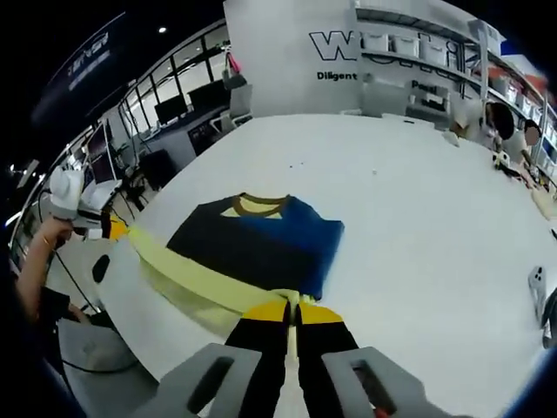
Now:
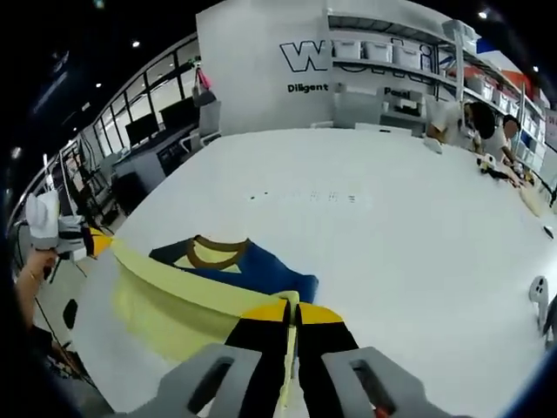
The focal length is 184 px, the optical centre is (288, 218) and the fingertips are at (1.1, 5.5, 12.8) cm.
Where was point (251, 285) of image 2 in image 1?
[285, 236]
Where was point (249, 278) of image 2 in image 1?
[288, 223]
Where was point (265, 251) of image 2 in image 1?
[304, 203]
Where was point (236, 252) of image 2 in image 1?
[278, 205]
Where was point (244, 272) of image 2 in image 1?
[284, 218]
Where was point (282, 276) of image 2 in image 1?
[316, 222]
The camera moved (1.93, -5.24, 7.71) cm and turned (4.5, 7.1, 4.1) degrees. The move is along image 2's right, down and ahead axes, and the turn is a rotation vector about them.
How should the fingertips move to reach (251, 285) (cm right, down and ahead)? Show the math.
In image 1: (285, 236)
Lens distortion: too large to triangulate
Depth ≈ 25.1 cm
Right of the camera ≈ -5.4 cm
Down from the camera ≈ 9.7 cm
From the fingertips = (right, down, depth) - fingertips = (-5.4, 9.7, 25.1) - (1.1, 5.5, 12.8) = (-6.5, 4.2, 12.3) cm
Between the fingers? no
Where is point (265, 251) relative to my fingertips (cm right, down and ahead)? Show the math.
In image 1: (304, 203)
Lens distortion: small
With the camera's turn undone = (304, 203) rotated by (-4.5, -7.1, -4.1) degrees = (281, 217)
Parallax in y = 217 - 251 = -34 px
Pixels from centre = 217 - 218 = -1 px
Depth = (focal length · move down - pixels from centre · move ahead) / parallax = (184 · (-5.24) - (-1) · 7.71) / (-34) = (-964.16 - (-7.71)) / (-34) = -956.45 / (-34) = 28.1 cm
Right of the camera = (x - centre x) · depth / focal length = (265 - 288) · 28.1 / 184 = -3.5 cm
Down from the camera = (y - centre y) · depth / focal length = (251 - 218) · 28.1 / 184 = 5.0 cm
From the fingertips = (right, down, depth) - fingertips = (-3.5, 5.0, 28.1) - (1.1, 5.5, 12.8) = (-4.6, -0.5, 15.3) cm
Between the fingers? no
